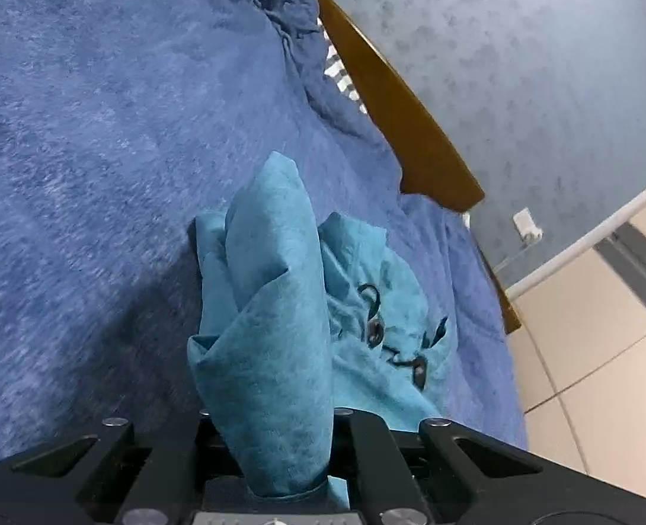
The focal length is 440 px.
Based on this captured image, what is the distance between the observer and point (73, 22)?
436mm

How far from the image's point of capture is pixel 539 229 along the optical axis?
7.074ft

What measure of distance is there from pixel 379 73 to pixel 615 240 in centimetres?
153.6

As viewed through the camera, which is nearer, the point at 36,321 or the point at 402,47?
the point at 36,321

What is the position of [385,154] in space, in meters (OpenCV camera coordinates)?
(0.259, -0.441, 1.748)

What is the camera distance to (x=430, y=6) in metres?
1.78

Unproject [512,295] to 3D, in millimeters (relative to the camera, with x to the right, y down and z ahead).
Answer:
(1060, 178, 2278)

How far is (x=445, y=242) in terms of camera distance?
1.53 m

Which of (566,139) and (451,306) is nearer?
(451,306)

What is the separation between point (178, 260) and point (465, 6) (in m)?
2.03

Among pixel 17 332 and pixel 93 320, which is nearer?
pixel 17 332

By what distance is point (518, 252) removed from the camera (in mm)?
2217

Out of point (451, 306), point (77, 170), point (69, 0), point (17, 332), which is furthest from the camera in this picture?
point (451, 306)

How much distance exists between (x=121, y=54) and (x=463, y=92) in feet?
5.86

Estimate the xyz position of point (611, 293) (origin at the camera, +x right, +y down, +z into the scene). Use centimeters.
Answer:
(141.0, 14.0, 179.5)

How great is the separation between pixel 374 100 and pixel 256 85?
40.95 inches

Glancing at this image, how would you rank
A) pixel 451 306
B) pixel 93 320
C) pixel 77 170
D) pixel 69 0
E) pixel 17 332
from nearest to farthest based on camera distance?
pixel 17 332, pixel 93 320, pixel 77 170, pixel 69 0, pixel 451 306

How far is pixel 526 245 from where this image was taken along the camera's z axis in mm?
2194

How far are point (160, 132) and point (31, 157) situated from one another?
21.4 cm

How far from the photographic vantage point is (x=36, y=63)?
338 mm

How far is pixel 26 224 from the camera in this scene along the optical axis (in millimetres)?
240

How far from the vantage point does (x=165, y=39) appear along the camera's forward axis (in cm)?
70.3

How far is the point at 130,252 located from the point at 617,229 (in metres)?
2.53
